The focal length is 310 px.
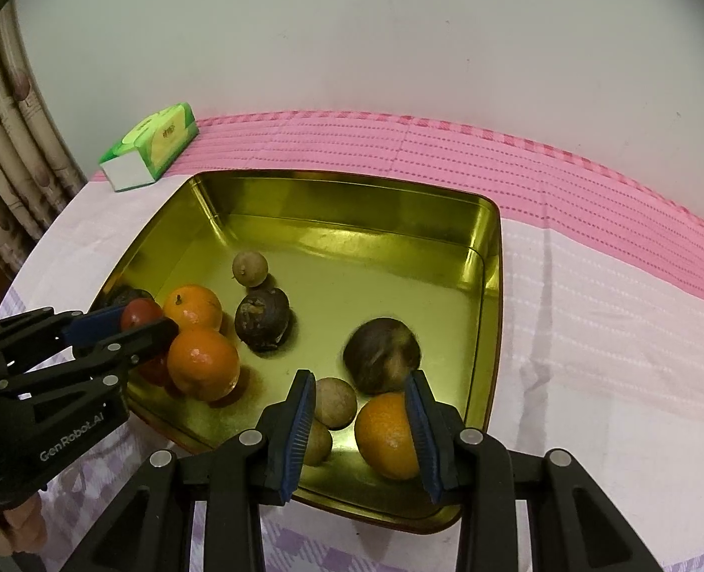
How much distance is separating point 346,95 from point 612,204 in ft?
1.114

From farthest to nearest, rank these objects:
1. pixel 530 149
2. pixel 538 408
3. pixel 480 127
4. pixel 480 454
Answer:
pixel 480 127
pixel 530 149
pixel 538 408
pixel 480 454

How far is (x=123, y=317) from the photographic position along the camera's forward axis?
144 millimetres

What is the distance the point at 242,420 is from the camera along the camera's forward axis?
0.154 m

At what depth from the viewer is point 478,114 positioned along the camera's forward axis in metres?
0.298

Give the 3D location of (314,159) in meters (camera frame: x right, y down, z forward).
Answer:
(-0.039, -0.132, 0.299)

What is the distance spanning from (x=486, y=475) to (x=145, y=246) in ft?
0.798

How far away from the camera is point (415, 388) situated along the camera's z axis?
102 millimetres

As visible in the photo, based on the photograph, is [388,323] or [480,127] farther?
[480,127]

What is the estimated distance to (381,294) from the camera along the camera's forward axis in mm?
194

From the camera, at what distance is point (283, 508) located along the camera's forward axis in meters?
0.124

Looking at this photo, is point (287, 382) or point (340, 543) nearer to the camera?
point (340, 543)

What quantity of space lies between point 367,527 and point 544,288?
0.603ft

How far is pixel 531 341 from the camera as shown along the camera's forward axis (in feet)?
0.532

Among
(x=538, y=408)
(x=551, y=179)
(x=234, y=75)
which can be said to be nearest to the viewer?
(x=538, y=408)

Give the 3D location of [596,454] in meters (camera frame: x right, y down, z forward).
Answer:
(0.140, 0.095, 0.114)

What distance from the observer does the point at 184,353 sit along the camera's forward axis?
13.7 cm

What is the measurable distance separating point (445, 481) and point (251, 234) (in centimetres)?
22.5

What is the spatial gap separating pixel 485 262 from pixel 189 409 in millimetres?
207

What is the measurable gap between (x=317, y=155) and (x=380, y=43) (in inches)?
6.33

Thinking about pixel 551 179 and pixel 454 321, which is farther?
pixel 551 179

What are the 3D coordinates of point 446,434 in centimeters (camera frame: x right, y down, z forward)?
(2.6, 4.2, 7.6)

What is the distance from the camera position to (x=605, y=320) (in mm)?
162
